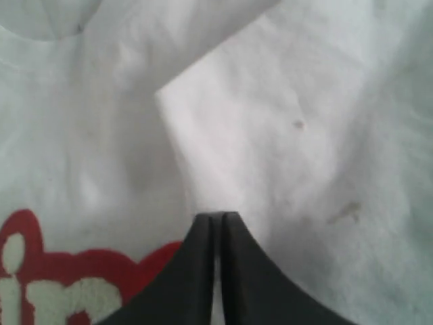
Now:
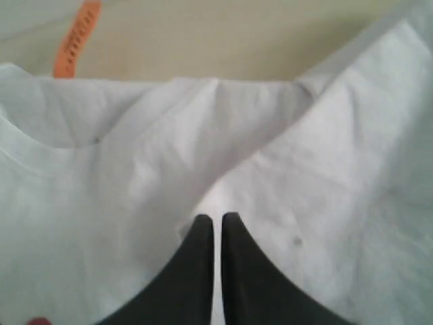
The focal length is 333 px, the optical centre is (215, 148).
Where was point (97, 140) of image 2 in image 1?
[80, 29]
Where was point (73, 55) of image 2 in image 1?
out of view
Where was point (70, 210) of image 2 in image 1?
[52, 104]
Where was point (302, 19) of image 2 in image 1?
out of view
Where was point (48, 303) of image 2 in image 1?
[32, 197]
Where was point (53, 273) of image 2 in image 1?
[37, 169]
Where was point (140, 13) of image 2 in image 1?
out of view
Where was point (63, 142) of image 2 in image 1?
[42, 33]
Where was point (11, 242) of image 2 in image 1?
out of view
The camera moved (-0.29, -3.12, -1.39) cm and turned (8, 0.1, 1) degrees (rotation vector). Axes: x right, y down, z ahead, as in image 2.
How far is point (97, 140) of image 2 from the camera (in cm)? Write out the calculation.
In image 1: (80, 29)
Lens distortion: small
With the camera's turn undone = (80, 29) rotated by (-8, -0.1, -1) degrees = (83, 81)
Parallax in y = 81 - 140 = -59 px
Pixels from centre = 81 - 148 = -67 px
Depth = (focal length · move down - pixels from centre · move ahead) / parallax = (333 · (-3.12) - (-67) · (-1.39)) / (-59) = (-1038.96 - 93.13) / (-59) = -1132.09 / (-59) = 19.2 cm
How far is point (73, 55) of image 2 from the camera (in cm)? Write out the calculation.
In image 1: out of view, so can't triangulate
Estimated depth ≈ 20.1 cm
